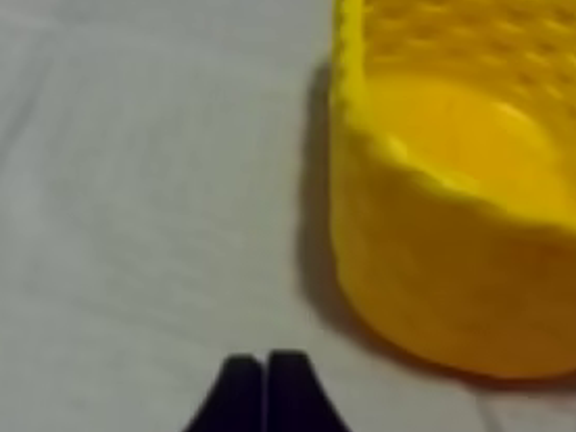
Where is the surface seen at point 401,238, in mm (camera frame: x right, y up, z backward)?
(37, -8, -266)

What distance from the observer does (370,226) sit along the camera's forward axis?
0.900 feet

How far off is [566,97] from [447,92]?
67 millimetres

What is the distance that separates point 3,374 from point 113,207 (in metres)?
0.09

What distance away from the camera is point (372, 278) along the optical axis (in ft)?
0.97

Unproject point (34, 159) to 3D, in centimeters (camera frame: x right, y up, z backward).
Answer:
(-11.3, 2.5, -35.1)

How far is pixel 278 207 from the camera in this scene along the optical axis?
1.190 ft

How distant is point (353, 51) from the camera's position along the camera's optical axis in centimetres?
26.9

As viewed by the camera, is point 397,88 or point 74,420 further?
point 397,88

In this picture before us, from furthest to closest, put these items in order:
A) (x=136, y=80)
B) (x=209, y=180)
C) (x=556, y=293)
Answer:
(x=136, y=80), (x=209, y=180), (x=556, y=293)

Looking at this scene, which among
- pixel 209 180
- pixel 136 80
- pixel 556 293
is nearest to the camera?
pixel 556 293

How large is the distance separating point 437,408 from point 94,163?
0.18m

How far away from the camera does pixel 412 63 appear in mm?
435

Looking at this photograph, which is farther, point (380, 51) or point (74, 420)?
point (380, 51)

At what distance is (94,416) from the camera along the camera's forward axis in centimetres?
27.5

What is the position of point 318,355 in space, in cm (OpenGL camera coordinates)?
(1.2, -5.5, -31.5)

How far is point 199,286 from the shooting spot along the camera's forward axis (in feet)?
1.06

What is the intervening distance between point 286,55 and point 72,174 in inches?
5.85

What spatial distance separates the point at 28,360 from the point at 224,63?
20.3 centimetres

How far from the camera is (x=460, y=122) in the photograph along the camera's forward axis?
431 millimetres

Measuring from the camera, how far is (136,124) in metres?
0.38

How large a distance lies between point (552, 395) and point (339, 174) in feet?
0.45

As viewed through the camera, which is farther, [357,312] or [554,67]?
[554,67]
